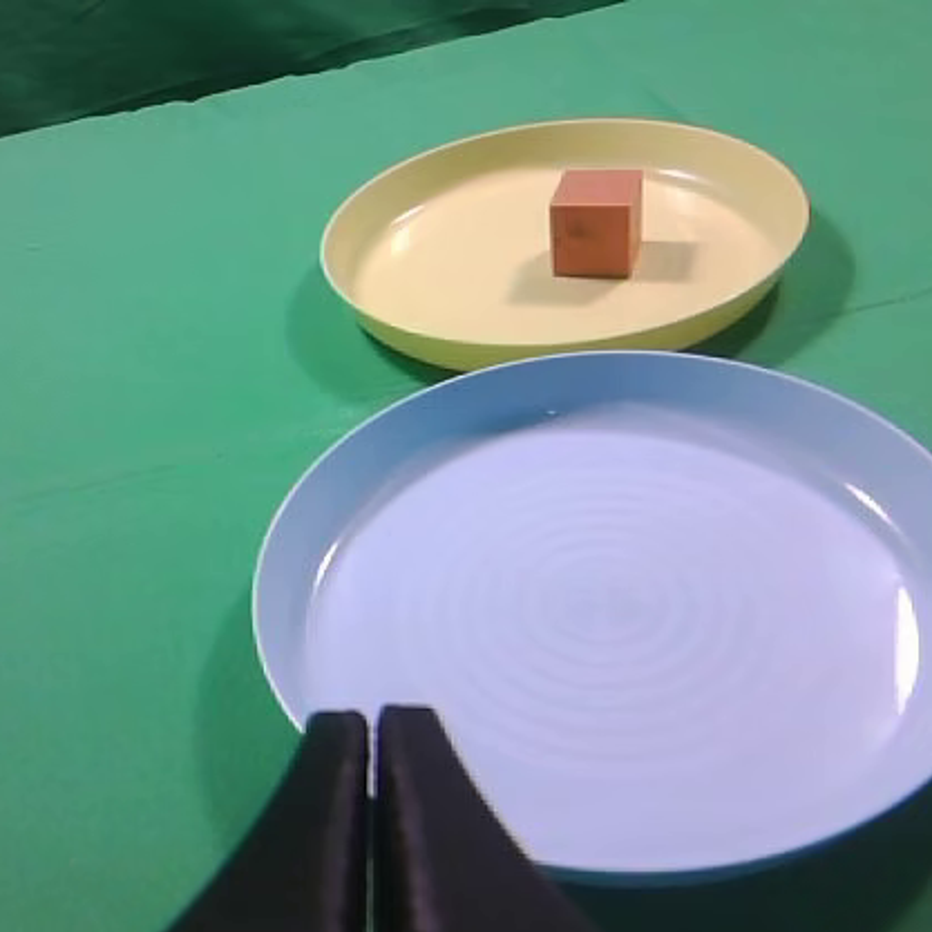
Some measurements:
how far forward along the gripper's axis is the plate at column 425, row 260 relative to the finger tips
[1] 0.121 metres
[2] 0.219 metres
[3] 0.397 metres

3

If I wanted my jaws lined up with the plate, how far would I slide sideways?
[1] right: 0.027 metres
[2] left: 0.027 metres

1

